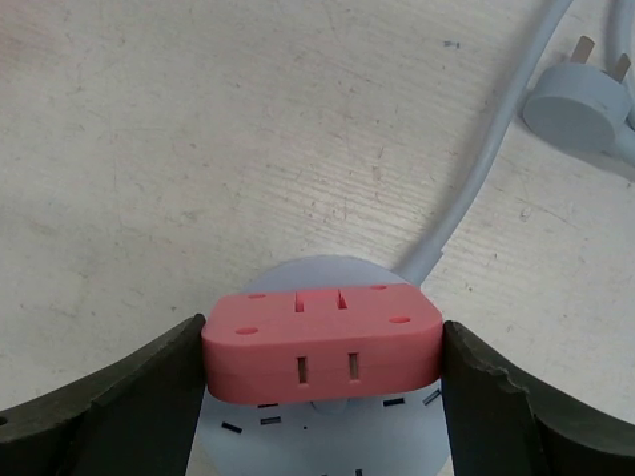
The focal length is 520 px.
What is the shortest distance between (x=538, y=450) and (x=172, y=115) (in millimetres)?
192

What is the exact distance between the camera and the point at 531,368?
21.4cm

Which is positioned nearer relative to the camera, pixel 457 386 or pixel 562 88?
pixel 457 386

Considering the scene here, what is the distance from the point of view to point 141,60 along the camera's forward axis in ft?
0.727

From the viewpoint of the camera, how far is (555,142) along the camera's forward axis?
0.703 feet

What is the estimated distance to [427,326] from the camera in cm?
13.0

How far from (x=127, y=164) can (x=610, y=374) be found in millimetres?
222

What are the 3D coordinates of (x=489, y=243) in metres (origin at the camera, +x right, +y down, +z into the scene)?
(0.072, 0.003, 0.217)

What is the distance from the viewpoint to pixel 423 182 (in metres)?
0.218

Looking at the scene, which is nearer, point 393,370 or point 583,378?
point 393,370

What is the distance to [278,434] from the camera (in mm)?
188

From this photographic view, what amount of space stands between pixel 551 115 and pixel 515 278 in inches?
2.64

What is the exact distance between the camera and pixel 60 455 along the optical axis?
0.074m

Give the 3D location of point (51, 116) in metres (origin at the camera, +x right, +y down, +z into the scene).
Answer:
(-0.108, -0.049, 0.221)

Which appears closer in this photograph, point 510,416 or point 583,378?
point 510,416

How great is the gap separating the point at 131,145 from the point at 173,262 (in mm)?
51

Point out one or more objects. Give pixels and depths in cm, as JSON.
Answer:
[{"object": "pink plug", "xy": [321, 342], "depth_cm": 12.6}]

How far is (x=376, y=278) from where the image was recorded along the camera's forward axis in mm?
200
